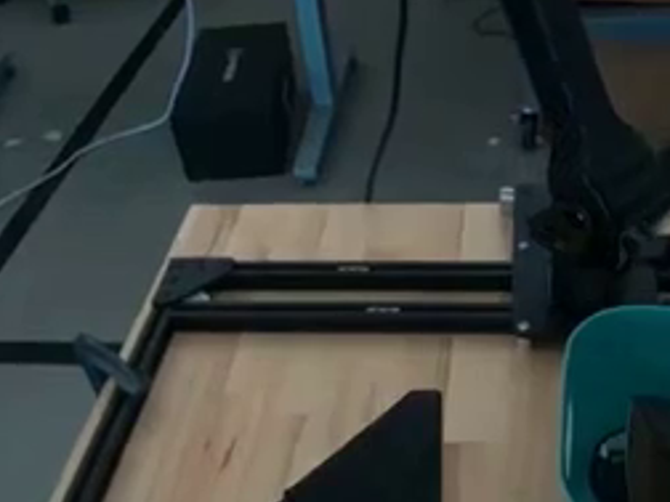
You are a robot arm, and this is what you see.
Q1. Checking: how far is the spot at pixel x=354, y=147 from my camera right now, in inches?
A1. 106.4

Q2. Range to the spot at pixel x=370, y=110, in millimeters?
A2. 2877

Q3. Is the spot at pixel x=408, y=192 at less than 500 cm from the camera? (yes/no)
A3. Yes.

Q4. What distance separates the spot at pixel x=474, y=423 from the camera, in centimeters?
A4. 66.5

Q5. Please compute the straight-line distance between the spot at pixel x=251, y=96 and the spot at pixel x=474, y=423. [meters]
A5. 2.038

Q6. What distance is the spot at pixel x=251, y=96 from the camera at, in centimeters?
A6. 258.9

